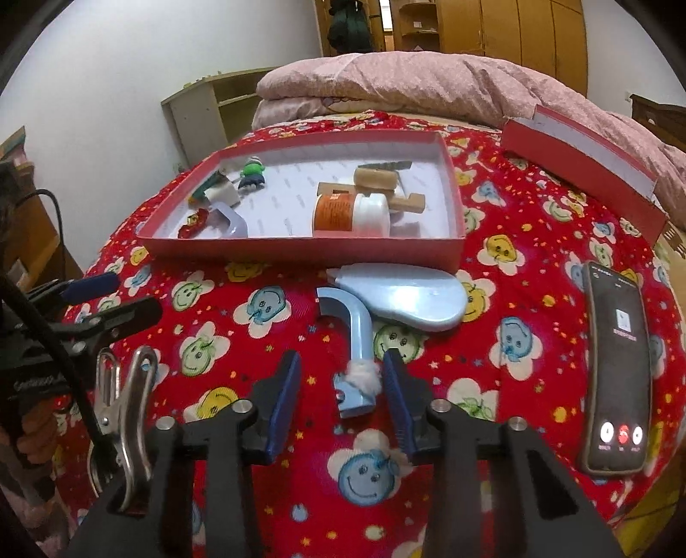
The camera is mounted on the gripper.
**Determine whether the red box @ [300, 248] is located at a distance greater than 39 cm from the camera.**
no

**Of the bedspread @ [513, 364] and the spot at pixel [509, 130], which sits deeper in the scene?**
the spot at pixel [509, 130]

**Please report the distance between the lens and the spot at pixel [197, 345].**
15.0 cm

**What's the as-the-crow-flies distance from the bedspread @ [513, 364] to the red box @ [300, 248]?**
14.0 cm

